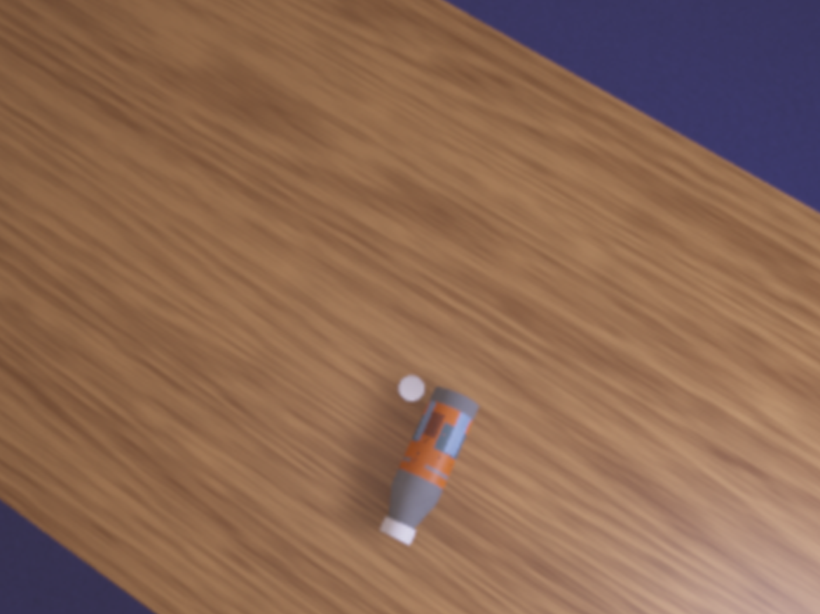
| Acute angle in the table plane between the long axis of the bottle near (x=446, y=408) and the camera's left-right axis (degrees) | 66 |
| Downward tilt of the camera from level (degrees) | 73 |
